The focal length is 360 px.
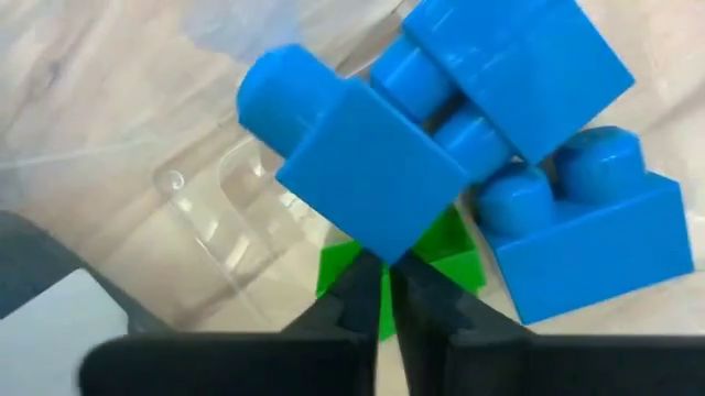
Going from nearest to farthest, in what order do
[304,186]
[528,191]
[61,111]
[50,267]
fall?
[304,186] → [528,191] → [61,111] → [50,267]

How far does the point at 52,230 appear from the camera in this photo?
18.0 cm

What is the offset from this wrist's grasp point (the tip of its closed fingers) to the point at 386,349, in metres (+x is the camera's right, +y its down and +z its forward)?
(0.007, 0.064, 0.089)

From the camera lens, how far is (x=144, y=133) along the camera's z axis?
160mm

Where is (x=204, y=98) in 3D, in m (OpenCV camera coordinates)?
(-0.065, -0.045, 0.154)

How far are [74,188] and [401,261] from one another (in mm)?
168

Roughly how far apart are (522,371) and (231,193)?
15.4 cm

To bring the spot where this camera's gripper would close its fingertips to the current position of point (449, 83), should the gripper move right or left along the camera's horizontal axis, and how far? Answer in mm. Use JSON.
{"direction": "right", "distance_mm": 19}

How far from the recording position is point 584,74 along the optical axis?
10.5cm

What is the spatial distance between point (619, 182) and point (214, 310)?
19.3 cm

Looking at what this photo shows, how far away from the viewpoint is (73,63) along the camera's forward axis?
150 mm

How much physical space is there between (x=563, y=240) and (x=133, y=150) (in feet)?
0.602

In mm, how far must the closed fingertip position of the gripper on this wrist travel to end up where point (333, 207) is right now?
27

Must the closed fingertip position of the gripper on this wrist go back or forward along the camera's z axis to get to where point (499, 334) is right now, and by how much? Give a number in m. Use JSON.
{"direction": "back", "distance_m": 0.052}

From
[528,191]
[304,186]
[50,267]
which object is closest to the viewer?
[304,186]

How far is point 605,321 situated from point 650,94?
0.379 feet

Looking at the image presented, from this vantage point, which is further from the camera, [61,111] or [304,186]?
[61,111]

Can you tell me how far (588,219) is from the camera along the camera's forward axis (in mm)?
122

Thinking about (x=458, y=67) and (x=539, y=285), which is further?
(x=539, y=285)

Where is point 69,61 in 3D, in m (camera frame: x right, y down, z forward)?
(-0.121, -0.059, 0.149)

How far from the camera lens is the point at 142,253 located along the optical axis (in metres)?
0.184

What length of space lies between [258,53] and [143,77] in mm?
52

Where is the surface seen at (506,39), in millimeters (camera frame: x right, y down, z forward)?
(43, -46, 100)

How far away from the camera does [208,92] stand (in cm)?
15.3

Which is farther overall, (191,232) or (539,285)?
(191,232)

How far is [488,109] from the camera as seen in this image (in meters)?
0.107

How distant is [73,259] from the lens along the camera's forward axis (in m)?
0.183
